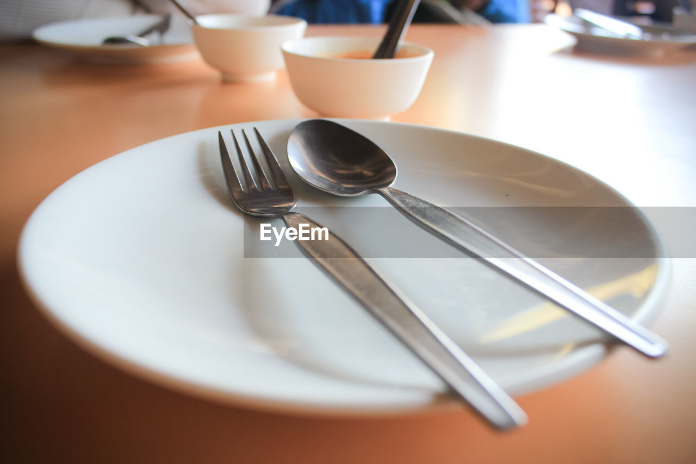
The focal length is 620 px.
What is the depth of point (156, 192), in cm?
27.1
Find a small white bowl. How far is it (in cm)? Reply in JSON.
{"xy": [354, 76], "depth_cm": 37.8}
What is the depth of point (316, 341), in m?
0.199
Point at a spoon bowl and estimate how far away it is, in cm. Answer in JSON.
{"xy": [339, 159], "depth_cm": 31.2}
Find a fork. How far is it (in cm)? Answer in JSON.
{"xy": [366, 286], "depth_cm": 21.1}
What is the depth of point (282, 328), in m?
0.206
